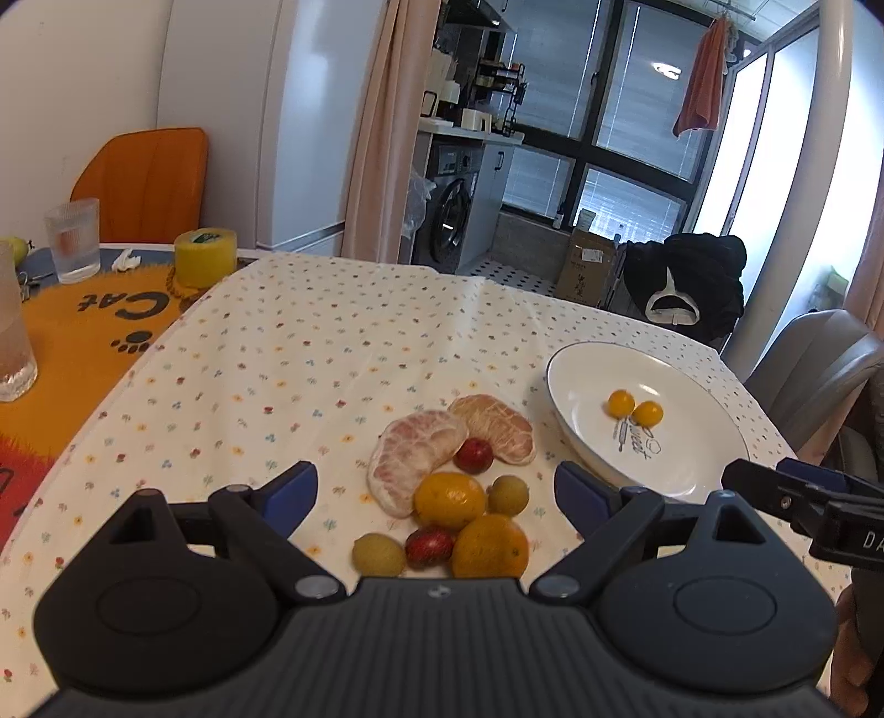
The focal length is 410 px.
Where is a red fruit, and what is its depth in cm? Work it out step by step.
Pixel: (474, 457)
Endpoints: (461, 446), (489, 467)
Span in pixels = sqrt((489 - 461)**2 + (467 - 446)**2) = 35 px
Physical span ~ 2.4 cm
Distance = focal length * physical span / span in pixels = 410 * 2.4 / 35 = 28.1 cm
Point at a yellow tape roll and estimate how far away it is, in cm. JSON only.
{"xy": [204, 253], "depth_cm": 40.1}
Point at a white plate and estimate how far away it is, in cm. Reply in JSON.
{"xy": [679, 457], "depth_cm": 32.1}
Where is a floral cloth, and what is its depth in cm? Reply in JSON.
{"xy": [302, 355], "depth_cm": 34.2}
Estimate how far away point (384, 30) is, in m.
0.870
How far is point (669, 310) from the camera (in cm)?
112.7
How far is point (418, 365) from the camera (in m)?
0.369
